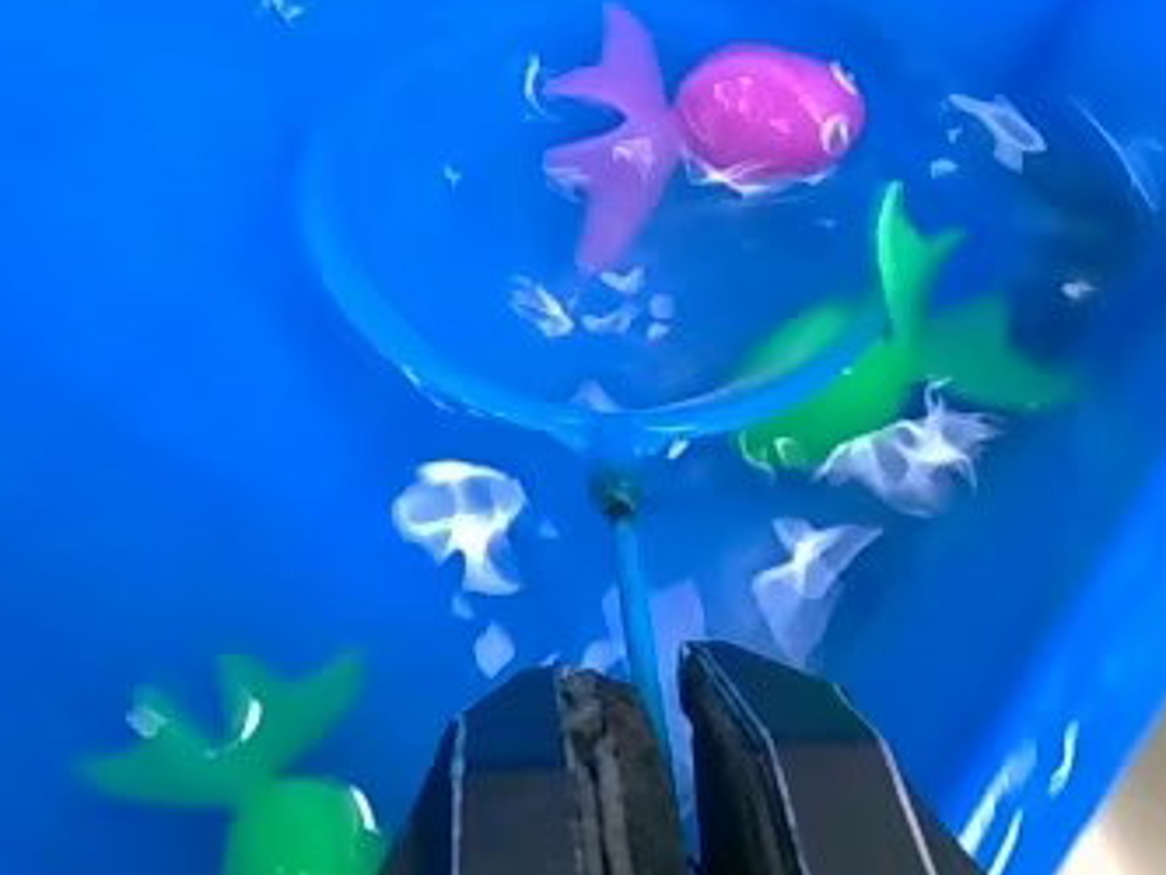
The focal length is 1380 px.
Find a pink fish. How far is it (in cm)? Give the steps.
Location: (737, 106)
Opposite edges: (544, 163), (799, 55)
Apparent size = √((799 - 544)² + (163 - 55)²) = 277 px
True size ≈ 3.7 cm
Depth = focal length × true size / apparent size = 1380 × 3.7 / 277 = 18.4 cm
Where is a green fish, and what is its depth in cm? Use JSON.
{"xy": [898, 362], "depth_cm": 17.2}
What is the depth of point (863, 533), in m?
0.168
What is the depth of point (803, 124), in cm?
17.8
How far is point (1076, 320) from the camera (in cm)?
18.0
